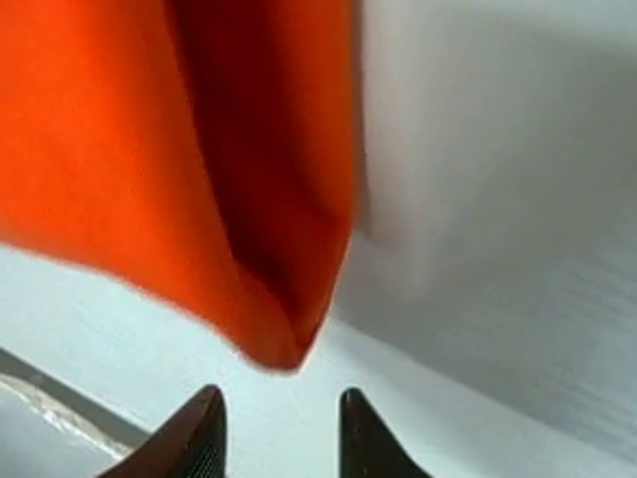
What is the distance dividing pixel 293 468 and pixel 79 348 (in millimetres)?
82

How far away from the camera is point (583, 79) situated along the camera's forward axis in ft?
0.315

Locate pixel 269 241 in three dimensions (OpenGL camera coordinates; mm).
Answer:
(-8, 0, -134)

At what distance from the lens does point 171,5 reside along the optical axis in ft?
0.390

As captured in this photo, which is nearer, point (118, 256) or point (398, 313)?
point (118, 256)

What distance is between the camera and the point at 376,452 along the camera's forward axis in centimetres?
10.8

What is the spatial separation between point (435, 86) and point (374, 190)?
0.083 feet

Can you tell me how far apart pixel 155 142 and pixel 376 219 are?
0.040 m

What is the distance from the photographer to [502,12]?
0.096 metres

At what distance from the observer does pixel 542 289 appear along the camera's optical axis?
0.124 metres

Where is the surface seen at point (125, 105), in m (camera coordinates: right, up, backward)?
(-0.024, 0.016, -0.108)

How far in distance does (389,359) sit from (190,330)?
64mm

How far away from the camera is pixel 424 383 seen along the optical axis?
0.534 ft

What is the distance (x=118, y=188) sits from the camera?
0.118 metres

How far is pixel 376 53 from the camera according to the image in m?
0.111

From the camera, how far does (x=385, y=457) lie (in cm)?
10.7

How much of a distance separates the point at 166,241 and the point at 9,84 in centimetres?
3.1

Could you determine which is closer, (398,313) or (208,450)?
(208,450)

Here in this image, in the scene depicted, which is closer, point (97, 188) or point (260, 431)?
point (97, 188)

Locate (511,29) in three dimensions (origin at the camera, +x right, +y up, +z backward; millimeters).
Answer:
(21, 23, -97)

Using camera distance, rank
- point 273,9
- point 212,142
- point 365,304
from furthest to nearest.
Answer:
point 365,304
point 212,142
point 273,9

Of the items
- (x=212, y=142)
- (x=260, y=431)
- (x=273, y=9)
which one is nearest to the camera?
(x=273, y=9)

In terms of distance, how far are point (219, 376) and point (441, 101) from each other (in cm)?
12.9
